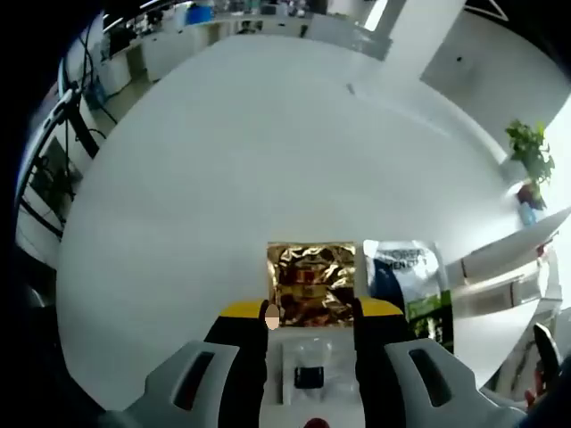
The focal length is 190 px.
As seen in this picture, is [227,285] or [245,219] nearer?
[227,285]

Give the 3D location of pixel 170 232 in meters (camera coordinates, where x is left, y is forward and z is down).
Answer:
(0.117, 0.137, 0.012)

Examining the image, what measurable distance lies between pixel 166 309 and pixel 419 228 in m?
0.27

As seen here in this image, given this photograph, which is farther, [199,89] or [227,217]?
[199,89]

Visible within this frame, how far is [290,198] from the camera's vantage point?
175 millimetres

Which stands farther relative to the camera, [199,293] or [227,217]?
[227,217]

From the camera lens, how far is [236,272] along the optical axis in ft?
0.45

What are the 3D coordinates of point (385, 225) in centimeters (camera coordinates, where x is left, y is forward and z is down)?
(-8.6, 18.5, 0.6)

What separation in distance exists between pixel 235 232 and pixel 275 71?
0.35 metres

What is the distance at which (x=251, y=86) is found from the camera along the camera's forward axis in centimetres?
25.6

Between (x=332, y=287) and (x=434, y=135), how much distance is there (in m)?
0.42

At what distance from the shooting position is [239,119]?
0.21 meters

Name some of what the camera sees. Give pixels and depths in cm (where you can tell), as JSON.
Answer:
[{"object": "dark pouch", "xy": [409, 287], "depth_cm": 15.4}, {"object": "crinkly gold foil packet", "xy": [310, 283], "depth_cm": 12.2}, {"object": "small clear sachet", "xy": [308, 374]}, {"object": "white table", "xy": [250, 160], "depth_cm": 18.5}]

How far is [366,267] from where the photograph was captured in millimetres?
160

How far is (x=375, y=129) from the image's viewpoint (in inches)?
10.29

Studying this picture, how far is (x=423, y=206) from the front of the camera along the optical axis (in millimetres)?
211

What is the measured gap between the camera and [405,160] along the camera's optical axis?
244 millimetres

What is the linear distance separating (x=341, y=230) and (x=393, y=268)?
0.208ft
